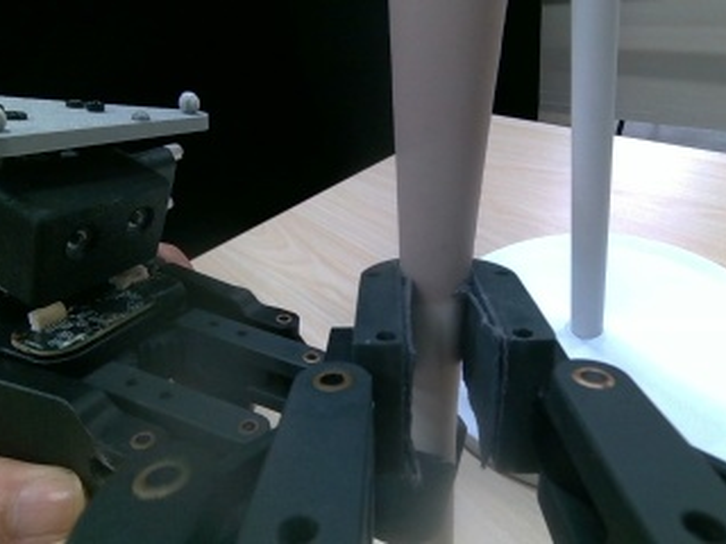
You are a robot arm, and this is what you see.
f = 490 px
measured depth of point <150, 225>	16 centimetres
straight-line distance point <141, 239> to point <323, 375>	11 centimetres
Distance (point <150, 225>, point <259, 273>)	30 centimetres
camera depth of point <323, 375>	7 centimetres
